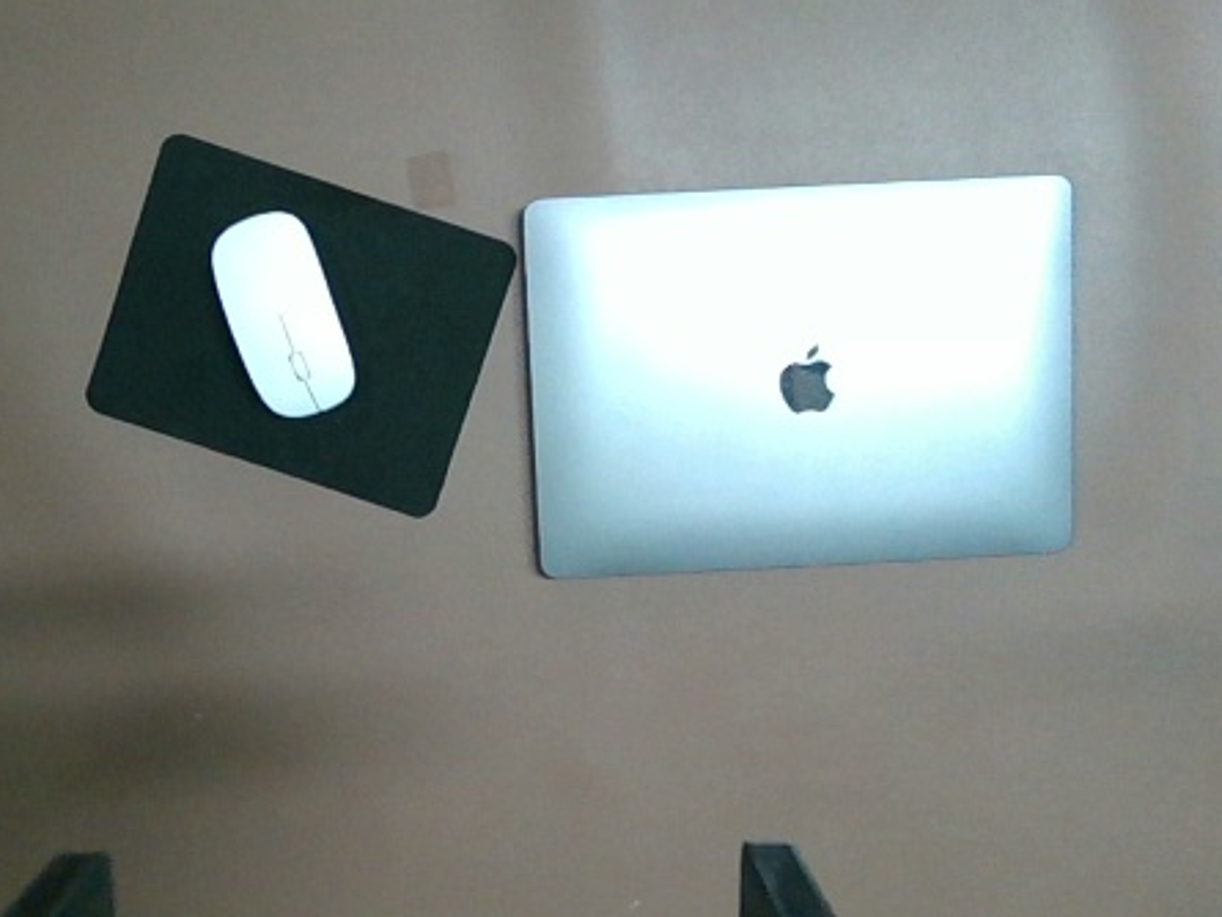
Q: Looking at this picture, how long is the white mouse at 286,330? Tell me briefly.
A: Probably 11.1 cm.
Q: The silver-grey laptop at 805,374 — how long is it? Tell me briefly.
A: Somewhere around 30.1 cm.
Q: For a two-finger grasp, how wide is the white mouse at 286,330? Tell me briefly.
A: Looks like 5.6 cm.
Q: Would a 10 cm slot accommodate the silver-grey laptop at 805,374 widthwise? (yes/no)
A: No
Q: Report the point-to-point distance between the white mouse at 286,330 and the silver-grey laptop at 805,374. Tell me briefly.
A: Around 28.7 cm.
